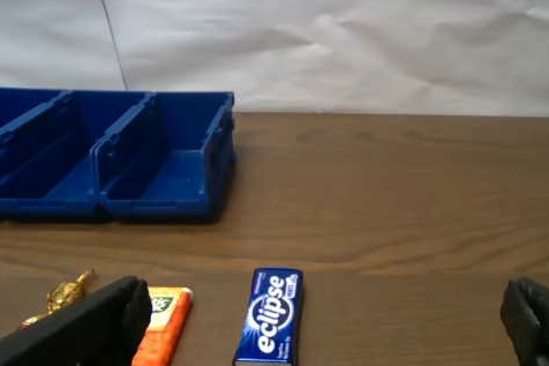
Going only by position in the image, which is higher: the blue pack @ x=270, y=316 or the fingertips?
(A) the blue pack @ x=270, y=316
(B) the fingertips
(B) the fingertips

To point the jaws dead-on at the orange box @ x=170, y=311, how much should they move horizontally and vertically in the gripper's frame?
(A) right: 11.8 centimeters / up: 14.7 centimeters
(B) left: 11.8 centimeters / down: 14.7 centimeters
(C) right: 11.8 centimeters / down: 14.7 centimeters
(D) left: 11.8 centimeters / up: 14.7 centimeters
(B) left: 11.8 centimeters / down: 14.7 centimeters

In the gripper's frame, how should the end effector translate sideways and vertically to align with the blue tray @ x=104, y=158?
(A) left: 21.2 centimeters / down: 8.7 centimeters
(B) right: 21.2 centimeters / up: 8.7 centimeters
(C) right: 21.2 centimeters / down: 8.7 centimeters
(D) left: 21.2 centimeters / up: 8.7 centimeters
(A) left: 21.2 centimeters / down: 8.7 centimeters

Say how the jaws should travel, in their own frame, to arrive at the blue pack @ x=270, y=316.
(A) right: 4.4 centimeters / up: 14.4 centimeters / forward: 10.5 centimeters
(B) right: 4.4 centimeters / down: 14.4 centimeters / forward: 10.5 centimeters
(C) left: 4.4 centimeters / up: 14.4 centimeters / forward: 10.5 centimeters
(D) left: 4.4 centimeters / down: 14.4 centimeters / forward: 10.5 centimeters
(D) left: 4.4 centimeters / down: 14.4 centimeters / forward: 10.5 centimeters

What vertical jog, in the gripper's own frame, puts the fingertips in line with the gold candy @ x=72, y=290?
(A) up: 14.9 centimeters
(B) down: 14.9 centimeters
(B) down: 14.9 centimeters

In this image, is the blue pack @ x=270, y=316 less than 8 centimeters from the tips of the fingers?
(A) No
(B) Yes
(A) No

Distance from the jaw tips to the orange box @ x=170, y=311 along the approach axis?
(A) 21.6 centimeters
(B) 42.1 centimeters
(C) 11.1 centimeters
(C) 11.1 centimeters

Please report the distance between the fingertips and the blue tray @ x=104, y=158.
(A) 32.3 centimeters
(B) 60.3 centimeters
(A) 32.3 centimeters

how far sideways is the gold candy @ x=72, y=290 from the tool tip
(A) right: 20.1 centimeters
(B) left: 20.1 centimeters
(B) left: 20.1 centimeters

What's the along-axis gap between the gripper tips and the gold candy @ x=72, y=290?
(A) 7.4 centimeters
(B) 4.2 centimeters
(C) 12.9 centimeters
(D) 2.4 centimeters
(C) 12.9 centimeters

